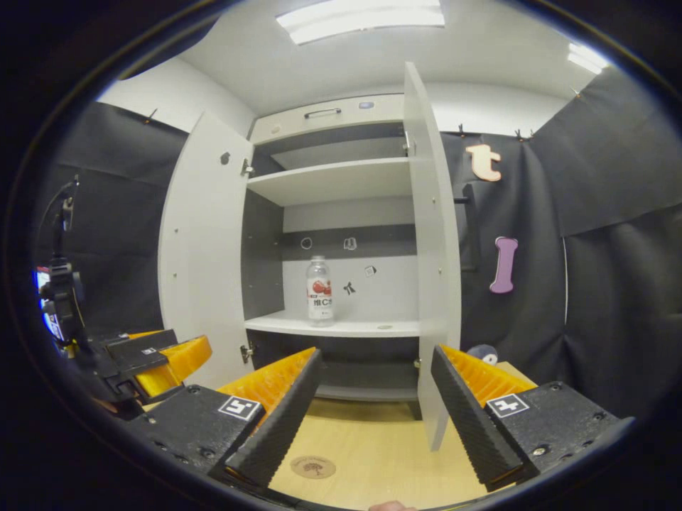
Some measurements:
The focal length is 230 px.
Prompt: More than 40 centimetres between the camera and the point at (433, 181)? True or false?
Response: False

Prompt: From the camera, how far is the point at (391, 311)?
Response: ~76.6 centimetres

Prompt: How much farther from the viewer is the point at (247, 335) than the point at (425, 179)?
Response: ~28.4 centimetres

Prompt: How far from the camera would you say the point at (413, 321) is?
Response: ~61.1 centimetres

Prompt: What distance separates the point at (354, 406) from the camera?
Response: ~64.3 centimetres

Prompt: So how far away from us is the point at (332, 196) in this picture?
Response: ~76.1 centimetres

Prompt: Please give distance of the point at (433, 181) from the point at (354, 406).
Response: ~81.7 centimetres

